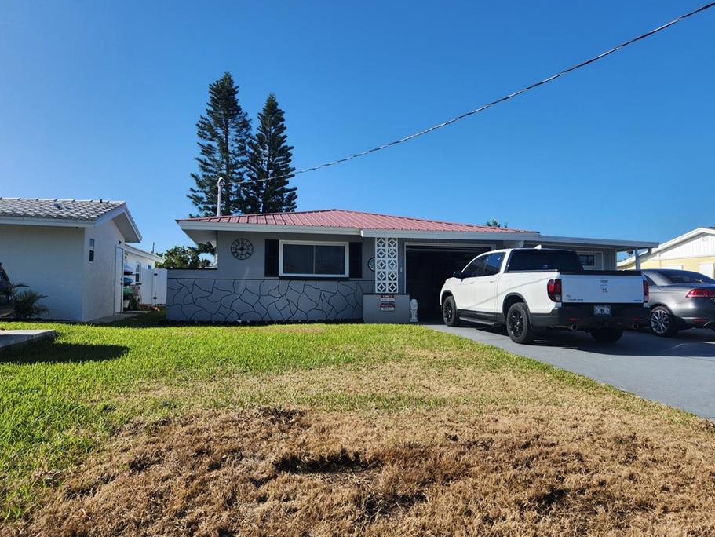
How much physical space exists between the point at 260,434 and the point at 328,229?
997 cm

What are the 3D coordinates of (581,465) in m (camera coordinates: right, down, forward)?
(1.50, 1.32, 3.07)

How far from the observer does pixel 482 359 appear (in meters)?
6.79

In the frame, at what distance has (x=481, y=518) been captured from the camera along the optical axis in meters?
2.44

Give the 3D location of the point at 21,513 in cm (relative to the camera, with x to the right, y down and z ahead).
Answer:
(-172, 125, 239)

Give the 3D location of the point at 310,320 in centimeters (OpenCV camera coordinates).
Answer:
(-136, 151, 1331)

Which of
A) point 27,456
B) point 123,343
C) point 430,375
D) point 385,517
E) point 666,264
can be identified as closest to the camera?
point 385,517

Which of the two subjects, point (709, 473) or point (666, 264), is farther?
point (666, 264)

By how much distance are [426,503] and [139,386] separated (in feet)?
11.1

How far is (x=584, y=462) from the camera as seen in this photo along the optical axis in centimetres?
312

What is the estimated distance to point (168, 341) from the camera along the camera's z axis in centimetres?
793

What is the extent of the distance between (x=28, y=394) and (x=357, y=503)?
11.5ft

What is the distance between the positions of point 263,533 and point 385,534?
0.61 meters

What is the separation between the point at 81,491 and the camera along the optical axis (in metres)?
2.60

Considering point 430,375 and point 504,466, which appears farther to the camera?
point 430,375

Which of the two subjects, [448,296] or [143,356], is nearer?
[143,356]

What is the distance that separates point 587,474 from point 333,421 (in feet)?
6.14

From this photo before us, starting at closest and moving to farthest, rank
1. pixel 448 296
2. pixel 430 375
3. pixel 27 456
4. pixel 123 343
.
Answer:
pixel 27 456
pixel 430 375
pixel 123 343
pixel 448 296

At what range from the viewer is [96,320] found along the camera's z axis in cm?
1361

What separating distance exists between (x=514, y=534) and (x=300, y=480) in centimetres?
124

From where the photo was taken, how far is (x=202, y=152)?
110ft

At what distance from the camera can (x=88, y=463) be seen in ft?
9.49

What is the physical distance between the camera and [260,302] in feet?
43.8
